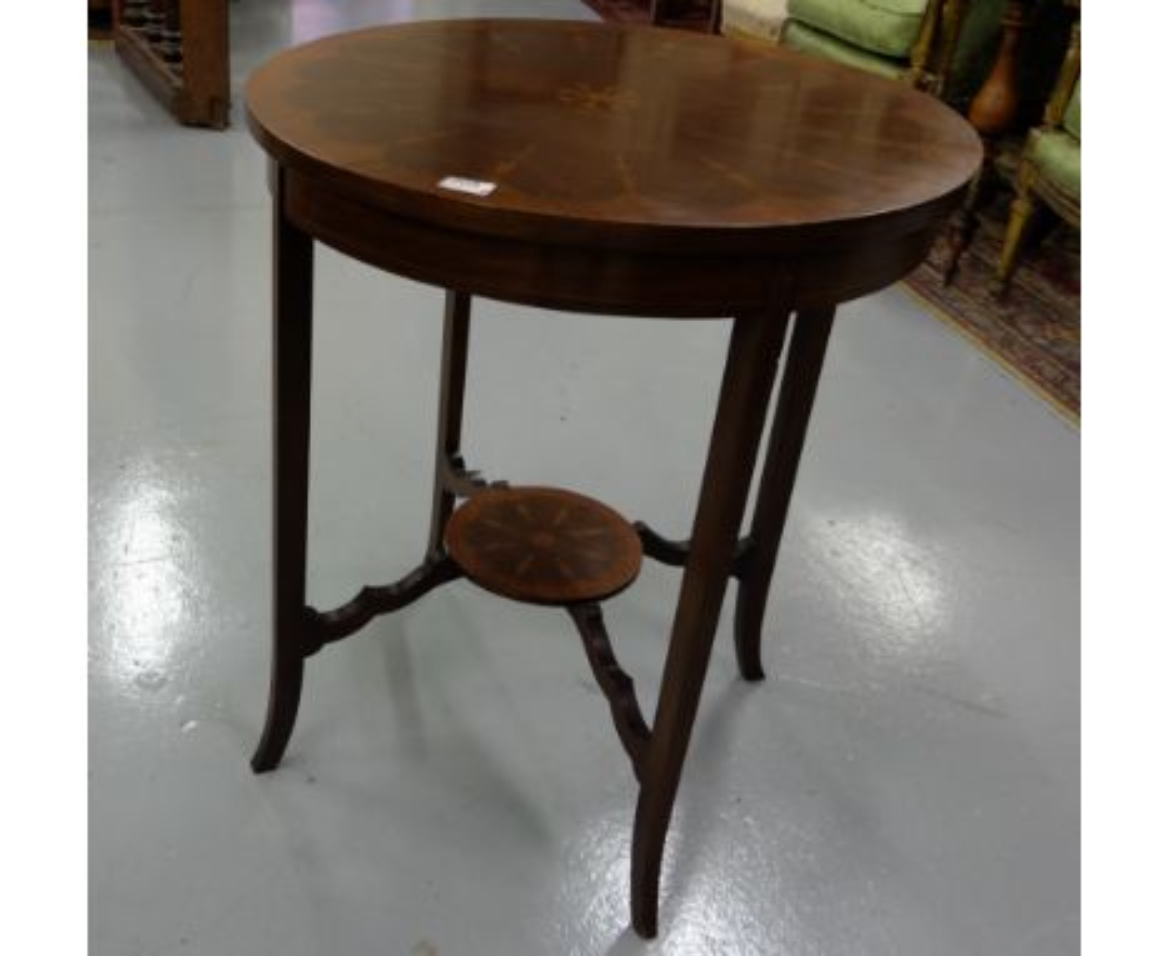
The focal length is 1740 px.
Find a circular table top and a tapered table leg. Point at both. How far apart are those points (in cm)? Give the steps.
Circular table top: at (609, 131), depth ≈ 155.2 cm
Tapered table leg: at (701, 596), depth ≈ 159.1 cm
Gap across the image ≈ 42.8 cm
Depth gap = 159.1 - 155.2 = 3.9 cm
Total distance = √(gap across the image² + depth gap²) = √(42.8² + 3.9²) = 43.0 cm
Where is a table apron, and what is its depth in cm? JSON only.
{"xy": [599, 266], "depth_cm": 137.7}
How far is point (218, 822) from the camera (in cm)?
181.4
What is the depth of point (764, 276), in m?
1.408
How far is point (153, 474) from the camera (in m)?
2.369
